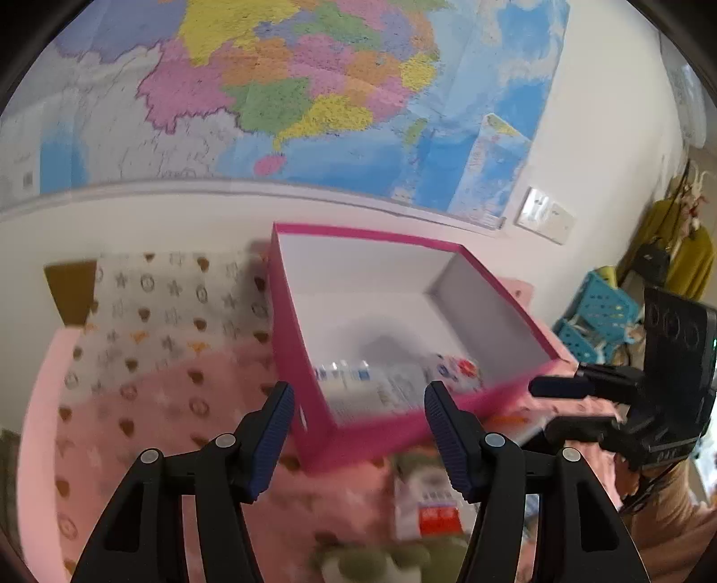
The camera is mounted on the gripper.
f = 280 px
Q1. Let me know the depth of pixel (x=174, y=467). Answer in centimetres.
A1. 6 centimetres

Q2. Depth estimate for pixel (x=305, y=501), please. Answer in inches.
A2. 7 inches

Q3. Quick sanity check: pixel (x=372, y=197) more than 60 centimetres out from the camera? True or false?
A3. false

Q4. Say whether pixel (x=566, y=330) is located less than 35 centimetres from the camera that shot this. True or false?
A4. false

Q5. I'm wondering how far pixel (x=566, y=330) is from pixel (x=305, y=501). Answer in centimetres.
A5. 104 centimetres

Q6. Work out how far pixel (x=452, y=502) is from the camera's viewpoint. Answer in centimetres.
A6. 19 centimetres

